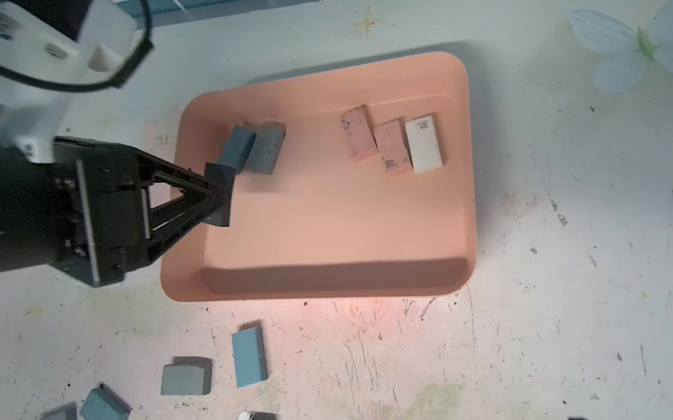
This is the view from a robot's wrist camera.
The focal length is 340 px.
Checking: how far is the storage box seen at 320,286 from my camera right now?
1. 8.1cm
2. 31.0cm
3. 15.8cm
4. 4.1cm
2
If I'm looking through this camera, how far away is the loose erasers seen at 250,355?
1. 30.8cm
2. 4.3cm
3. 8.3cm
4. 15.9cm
1
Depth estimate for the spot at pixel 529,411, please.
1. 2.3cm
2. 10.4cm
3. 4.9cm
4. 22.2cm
4
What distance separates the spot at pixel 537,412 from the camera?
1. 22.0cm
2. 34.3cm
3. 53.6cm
1
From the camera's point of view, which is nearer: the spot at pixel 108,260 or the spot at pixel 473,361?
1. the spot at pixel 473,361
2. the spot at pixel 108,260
2
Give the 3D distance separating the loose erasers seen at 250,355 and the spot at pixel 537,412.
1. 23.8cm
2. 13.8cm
1
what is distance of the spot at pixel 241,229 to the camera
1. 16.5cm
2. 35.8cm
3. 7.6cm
2
